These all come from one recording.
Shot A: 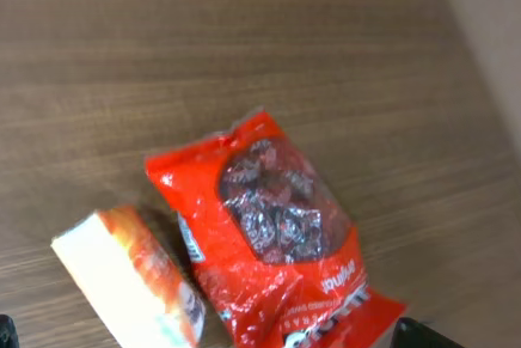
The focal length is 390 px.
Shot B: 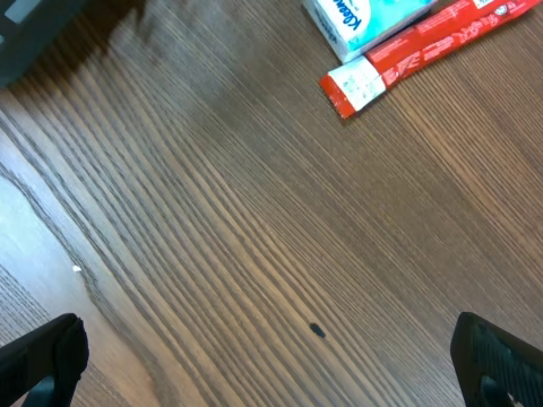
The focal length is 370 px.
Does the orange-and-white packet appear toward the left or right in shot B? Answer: right
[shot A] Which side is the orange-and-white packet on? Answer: left
